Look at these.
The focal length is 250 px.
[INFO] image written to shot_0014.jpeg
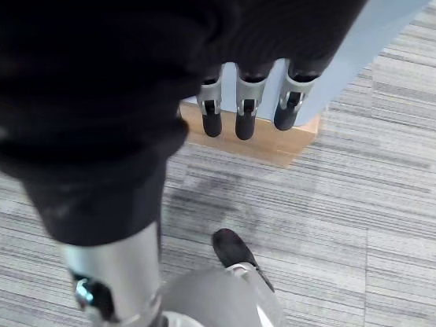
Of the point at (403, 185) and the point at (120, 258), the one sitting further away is the point at (403, 185).
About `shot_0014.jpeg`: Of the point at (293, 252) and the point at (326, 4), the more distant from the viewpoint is the point at (293, 252).
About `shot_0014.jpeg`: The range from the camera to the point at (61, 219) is 6 cm.
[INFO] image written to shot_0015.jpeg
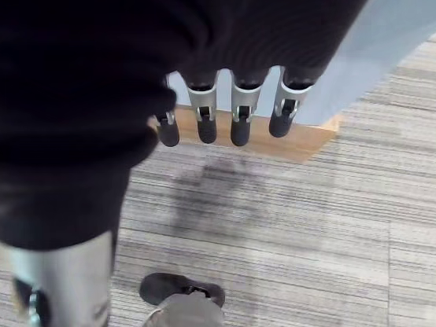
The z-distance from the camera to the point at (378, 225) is 59 cm.
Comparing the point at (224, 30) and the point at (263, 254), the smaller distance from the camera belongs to the point at (224, 30).
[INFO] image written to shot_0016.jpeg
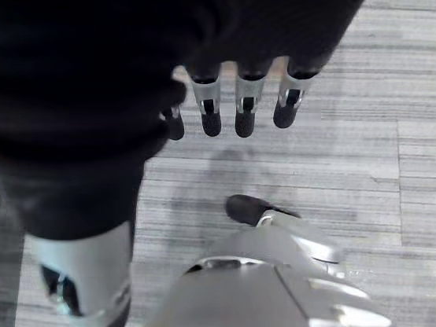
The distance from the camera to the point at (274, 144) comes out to 63 cm.
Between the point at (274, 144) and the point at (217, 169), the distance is 16 cm.
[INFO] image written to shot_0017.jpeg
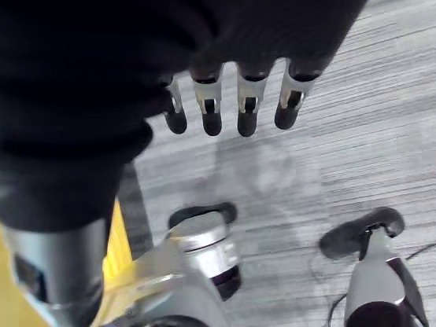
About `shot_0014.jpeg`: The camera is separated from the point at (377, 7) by 24 cm.
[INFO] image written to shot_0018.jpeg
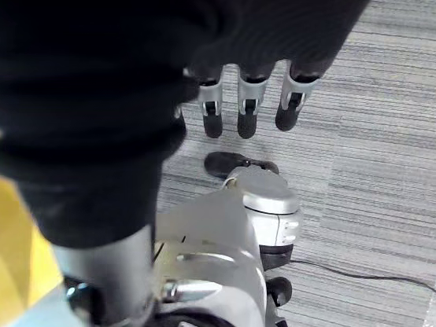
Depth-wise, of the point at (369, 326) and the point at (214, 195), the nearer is the point at (214, 195).
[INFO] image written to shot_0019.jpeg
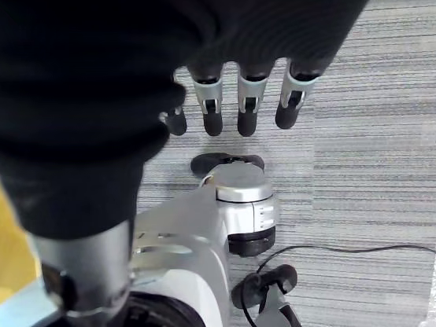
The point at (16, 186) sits 5 cm from the camera.
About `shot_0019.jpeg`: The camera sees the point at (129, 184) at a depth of 7 cm.
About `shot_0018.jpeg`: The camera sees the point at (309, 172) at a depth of 61 cm.
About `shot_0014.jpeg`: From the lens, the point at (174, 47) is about 6 cm away.
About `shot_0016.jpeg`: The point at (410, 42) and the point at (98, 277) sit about 85 cm from each other.
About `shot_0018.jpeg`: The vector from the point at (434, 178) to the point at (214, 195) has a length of 56 cm.
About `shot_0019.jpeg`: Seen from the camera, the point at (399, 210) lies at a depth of 59 cm.
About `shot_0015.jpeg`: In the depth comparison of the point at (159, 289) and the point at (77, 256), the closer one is the point at (77, 256).
